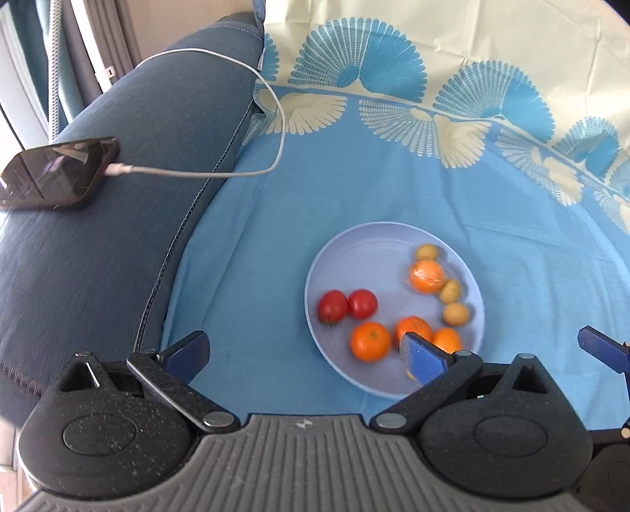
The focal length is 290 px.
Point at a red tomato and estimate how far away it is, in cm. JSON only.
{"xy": [362, 301], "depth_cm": 26.9}
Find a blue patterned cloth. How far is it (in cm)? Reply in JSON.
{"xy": [536, 216], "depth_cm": 36.5}
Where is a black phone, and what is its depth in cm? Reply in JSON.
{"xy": [71, 162], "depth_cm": 17.4}
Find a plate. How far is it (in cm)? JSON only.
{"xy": [373, 256], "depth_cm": 31.3}
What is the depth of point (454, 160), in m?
0.416
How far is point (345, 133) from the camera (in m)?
0.442
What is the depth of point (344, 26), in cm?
38.3
